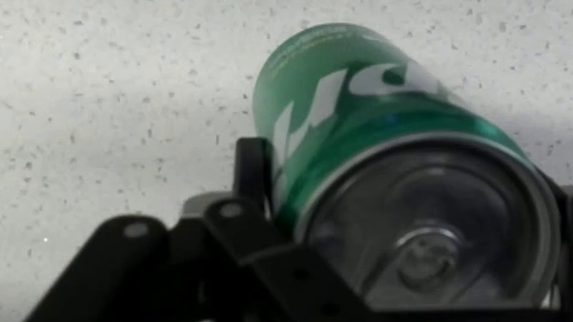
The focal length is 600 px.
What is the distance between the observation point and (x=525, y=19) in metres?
0.261

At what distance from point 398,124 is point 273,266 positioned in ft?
0.155

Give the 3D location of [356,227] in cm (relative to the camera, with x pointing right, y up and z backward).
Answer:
(1.5, -1.4, -13.5)

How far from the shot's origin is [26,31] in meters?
0.239

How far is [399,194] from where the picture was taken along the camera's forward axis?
13.3cm

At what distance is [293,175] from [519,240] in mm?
52

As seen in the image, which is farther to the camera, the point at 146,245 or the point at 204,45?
the point at 204,45

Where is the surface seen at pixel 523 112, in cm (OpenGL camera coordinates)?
(10.8, 2.3, -28.1)

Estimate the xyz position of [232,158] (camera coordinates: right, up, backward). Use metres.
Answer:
(-0.025, 0.001, -0.275)

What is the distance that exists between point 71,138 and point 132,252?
169mm

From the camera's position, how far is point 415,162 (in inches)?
5.12

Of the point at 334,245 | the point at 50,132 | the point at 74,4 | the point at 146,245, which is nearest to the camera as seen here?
the point at 146,245

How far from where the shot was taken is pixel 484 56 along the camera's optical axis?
26.6cm

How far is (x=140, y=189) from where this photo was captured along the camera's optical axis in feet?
0.907

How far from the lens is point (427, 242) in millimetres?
137

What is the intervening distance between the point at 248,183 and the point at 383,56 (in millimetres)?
56

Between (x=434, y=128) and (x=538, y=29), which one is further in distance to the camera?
(x=538, y=29)

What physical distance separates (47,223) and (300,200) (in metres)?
0.187

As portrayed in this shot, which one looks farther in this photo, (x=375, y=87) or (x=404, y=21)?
(x=404, y=21)

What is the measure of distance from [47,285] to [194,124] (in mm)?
110

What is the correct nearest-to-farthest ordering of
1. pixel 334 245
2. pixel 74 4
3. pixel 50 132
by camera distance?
pixel 334 245 → pixel 74 4 → pixel 50 132

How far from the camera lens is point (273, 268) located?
97 millimetres

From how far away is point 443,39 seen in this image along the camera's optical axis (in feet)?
0.855
